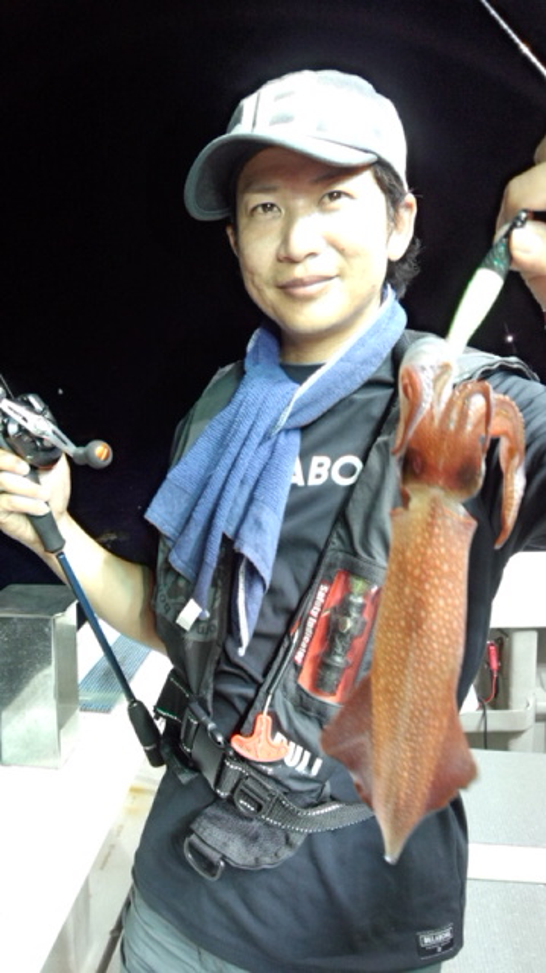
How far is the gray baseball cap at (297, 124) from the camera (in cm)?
67.2
